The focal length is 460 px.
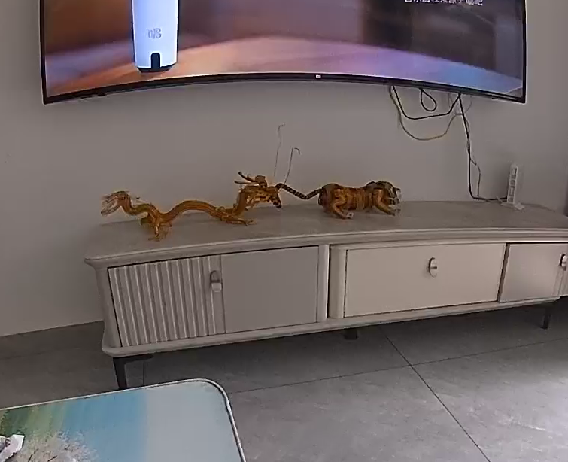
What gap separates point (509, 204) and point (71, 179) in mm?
1531

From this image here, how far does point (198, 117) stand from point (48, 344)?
2.953ft

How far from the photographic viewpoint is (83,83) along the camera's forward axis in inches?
45.94

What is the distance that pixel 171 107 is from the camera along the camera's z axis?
1.306 metres

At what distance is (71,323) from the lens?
1.423 meters

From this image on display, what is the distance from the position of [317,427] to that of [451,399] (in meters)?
0.399

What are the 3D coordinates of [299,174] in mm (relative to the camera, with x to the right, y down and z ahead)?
(46, -178, 1454)

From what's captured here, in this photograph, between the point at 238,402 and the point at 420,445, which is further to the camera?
the point at 238,402

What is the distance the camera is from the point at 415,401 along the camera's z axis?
1.150 metres

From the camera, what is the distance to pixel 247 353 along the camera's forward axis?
140.6 centimetres

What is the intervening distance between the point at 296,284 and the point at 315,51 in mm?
686

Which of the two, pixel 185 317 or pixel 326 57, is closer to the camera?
pixel 185 317

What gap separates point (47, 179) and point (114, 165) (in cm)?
21.7

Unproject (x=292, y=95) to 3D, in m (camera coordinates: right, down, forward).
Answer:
(0.024, -0.423, 1.389)

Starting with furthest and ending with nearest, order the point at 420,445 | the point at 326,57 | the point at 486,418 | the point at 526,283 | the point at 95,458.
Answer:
the point at 526,283 > the point at 326,57 > the point at 486,418 > the point at 420,445 > the point at 95,458

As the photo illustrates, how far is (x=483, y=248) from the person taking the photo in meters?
1.368

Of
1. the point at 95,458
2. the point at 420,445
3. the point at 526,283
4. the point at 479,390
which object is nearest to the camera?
the point at 95,458

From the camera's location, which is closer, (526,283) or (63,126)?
(63,126)

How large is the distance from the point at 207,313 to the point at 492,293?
922 mm

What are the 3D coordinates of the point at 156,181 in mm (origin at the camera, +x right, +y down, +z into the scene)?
(-377, -158, 1353)

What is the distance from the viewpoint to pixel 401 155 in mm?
1539

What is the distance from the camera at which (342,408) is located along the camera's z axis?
44.71 inches

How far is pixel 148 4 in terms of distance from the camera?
1.153 meters
